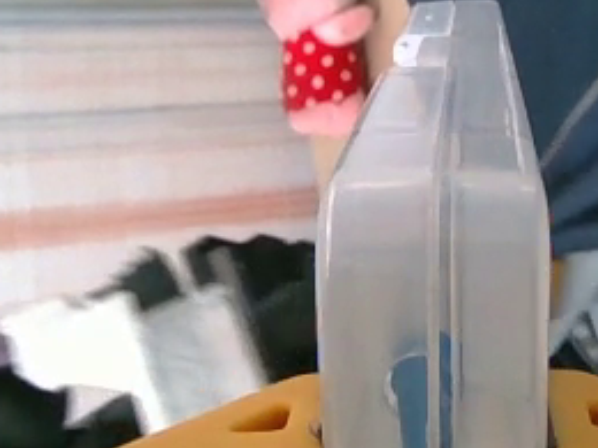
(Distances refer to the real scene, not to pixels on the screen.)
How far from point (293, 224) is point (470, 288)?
0.915 metres

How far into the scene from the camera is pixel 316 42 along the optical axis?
0.754 m

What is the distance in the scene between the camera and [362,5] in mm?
739

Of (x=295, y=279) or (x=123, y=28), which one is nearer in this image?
(x=295, y=279)

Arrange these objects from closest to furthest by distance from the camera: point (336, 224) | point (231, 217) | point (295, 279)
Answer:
point (336, 224), point (295, 279), point (231, 217)

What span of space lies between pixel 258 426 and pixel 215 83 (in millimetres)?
933

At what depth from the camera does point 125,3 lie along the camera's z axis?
98.9cm

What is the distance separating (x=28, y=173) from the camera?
93.0 cm

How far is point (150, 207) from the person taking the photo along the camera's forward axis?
3.120 feet

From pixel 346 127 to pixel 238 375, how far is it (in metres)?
0.563

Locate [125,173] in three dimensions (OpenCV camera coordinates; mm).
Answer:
(-172, -54, 953)

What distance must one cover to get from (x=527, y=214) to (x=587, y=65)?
11.06 inches

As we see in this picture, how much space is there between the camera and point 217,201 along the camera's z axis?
38.21 inches

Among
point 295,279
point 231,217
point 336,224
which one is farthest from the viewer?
point 231,217

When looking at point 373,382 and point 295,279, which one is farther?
point 295,279

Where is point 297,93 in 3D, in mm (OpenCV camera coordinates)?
(0, -111, 765)

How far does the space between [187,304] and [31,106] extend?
77.2 cm

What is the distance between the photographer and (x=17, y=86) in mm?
946

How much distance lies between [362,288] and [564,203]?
0.834 ft

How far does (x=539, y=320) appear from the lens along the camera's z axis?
6.9 centimetres

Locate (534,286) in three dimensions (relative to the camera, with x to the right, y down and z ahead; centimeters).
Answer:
(1.8, 0.5, 6.9)

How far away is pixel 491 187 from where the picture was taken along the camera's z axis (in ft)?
0.222

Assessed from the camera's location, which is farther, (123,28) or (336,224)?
(123,28)
